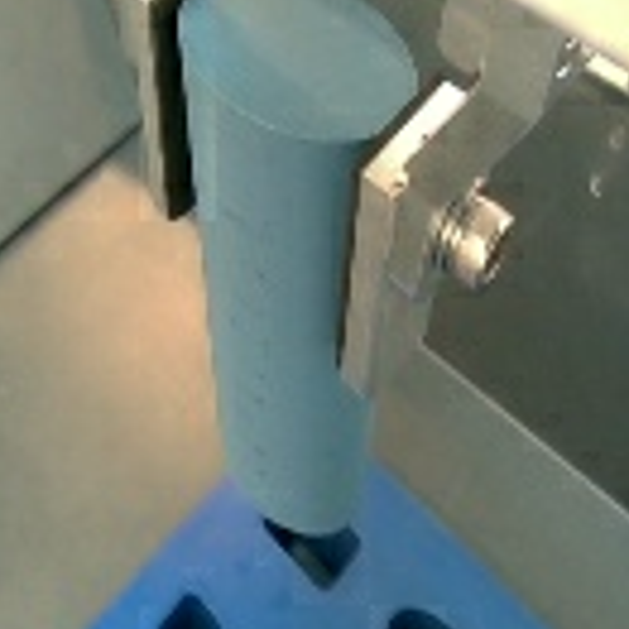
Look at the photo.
- I'm trying to figure out if the surface at (45, 285) or the surface at (381, 300) is closer to the camera. Which? Answer in a sentence.
- It looks like the surface at (381, 300) is nearer.
- Figure out whether the peg at pixel (280, 357) or the surface at (554, 472) is nearer the camera. Tell me briefly.
- The peg at pixel (280, 357), it seems.
- Compute the depth of the surface at (592, 285) in camera coordinates. [centimeters] Tell me briefly.
- Approximately 37.5 centimeters.
- From the surface at (146, 2), how far is the surface at (554, 472) in centimeters? Tell me briefly.
- About 36.4 centimeters.
- Say whether the surface at (79, 468) is located less than 60 centimeters from the camera that shot this. Reply YES or NO.
- YES
- How far is the surface at (146, 2) from me, looking through this camera in centimeters? Tell me briefly.
- 12.7 centimeters.
- Work out how far the surface at (381, 300) is from the peg at pixel (280, 357). [centimeters] Tell me briefly.
- Approximately 2.7 centimeters.
